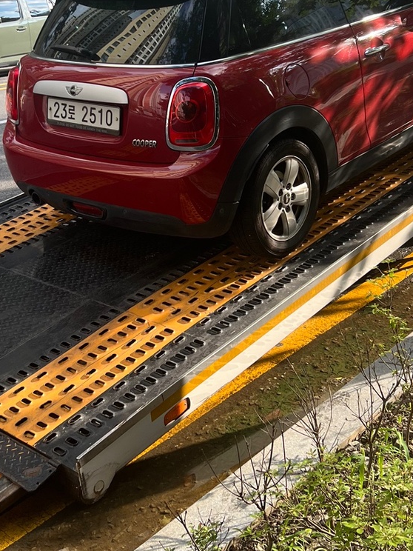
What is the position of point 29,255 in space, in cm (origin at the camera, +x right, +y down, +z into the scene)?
(-103, -12, 472)

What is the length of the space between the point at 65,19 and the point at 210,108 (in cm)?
117

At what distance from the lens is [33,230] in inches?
199

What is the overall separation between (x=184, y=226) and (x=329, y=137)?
3.52 ft

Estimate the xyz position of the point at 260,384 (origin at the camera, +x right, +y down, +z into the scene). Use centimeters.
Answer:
(28, 56, 427)

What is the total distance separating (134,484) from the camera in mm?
3595

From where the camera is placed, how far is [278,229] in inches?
171

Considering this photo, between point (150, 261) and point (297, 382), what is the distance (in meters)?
1.01

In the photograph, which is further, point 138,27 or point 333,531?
point 138,27

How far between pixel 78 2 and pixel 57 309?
5.58ft

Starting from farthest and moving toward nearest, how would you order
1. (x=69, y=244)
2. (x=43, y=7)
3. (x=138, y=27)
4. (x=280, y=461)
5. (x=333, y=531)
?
(x=43, y=7) > (x=69, y=244) > (x=138, y=27) > (x=280, y=461) > (x=333, y=531)

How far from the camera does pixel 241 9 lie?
3.97 m

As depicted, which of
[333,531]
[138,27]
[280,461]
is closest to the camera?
[333,531]

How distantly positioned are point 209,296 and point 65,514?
3.89 feet

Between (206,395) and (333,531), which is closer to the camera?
(333,531)

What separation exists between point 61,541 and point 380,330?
2.18 metres

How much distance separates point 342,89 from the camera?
176 inches

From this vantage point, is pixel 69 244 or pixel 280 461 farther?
pixel 69 244

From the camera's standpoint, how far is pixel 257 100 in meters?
3.94

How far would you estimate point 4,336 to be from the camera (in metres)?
3.95

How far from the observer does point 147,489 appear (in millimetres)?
3555

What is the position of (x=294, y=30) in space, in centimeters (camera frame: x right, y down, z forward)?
(48, -133, 424)

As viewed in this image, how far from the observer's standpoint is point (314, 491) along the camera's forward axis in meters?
2.94
